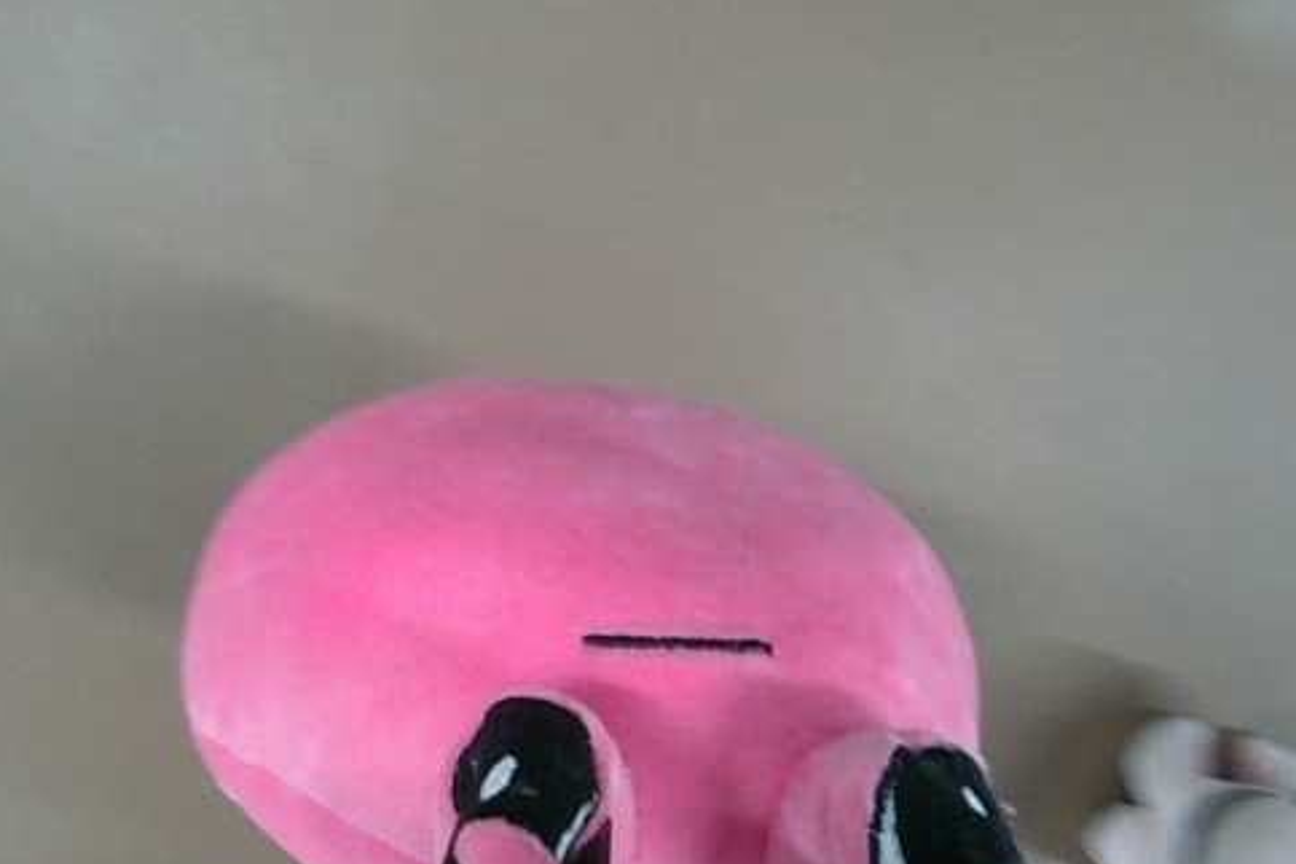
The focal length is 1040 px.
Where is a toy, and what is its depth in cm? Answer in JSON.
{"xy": [529, 613], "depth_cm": 18.8}
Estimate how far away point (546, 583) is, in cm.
19.0
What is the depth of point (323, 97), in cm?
46.4
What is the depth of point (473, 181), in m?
0.478
